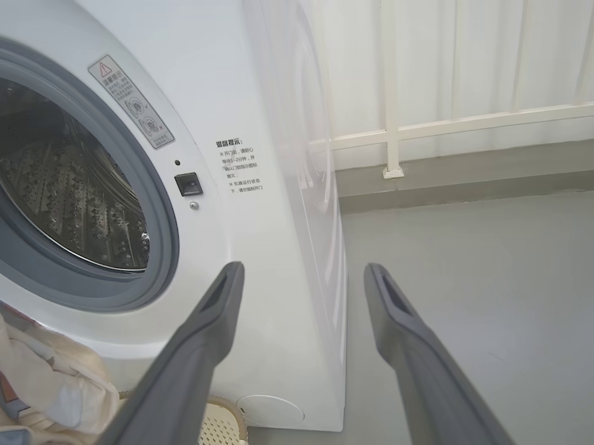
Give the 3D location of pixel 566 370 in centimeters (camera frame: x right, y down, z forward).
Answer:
(46.4, 25.4, 48.5)

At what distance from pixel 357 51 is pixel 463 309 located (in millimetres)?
855

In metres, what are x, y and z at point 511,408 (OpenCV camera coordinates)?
(0.347, 0.301, 0.454)

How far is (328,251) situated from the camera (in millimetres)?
473

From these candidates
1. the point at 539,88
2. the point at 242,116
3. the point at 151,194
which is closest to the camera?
the point at 242,116

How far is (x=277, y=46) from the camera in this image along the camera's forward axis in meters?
0.26

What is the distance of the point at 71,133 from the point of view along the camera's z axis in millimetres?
655

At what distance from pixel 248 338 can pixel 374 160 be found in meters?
1.03

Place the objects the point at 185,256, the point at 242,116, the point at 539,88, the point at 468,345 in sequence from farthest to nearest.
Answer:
the point at 539,88, the point at 468,345, the point at 185,256, the point at 242,116

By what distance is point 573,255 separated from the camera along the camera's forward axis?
714mm

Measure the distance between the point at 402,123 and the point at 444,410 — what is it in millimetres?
1186

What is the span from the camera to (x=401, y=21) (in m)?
0.97

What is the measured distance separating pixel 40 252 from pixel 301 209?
43.3cm

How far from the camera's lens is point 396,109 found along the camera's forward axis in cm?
108.2

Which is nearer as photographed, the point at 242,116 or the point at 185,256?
the point at 242,116

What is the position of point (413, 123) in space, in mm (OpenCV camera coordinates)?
(418, -355, 1112)

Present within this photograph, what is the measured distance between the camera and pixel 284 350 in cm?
36.7

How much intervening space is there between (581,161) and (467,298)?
73.5 cm

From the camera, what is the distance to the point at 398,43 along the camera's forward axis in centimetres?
99.8

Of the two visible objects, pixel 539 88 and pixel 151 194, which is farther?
pixel 539 88

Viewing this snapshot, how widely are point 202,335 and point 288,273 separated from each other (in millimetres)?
232

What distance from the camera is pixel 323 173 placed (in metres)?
0.52
